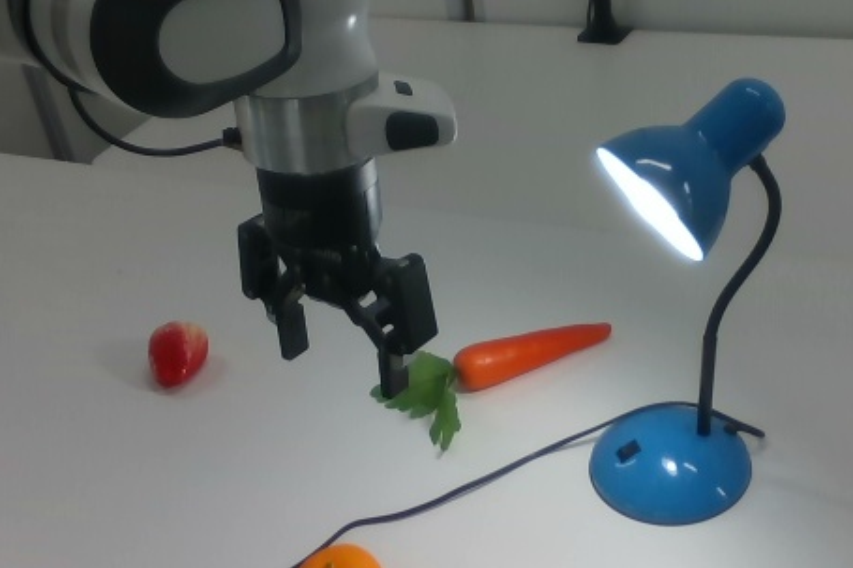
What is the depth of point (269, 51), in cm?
59.1
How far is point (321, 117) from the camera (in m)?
0.647
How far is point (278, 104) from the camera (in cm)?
64.1
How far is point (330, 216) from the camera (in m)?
0.684
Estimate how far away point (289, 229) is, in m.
0.691
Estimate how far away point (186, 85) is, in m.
0.569
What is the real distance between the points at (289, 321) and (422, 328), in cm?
11.6
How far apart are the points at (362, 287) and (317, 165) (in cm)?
9.4
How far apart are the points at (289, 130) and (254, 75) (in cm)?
5.7
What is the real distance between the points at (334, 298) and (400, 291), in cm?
6.2
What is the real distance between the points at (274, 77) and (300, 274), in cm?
15.0
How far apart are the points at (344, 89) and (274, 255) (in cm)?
17.8
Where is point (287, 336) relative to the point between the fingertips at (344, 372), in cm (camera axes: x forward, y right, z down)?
0.9, -4.0, -2.4
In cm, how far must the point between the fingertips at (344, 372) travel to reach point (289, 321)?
5.2
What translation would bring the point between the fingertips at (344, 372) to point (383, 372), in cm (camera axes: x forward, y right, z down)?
-4.3, 3.0, -0.4
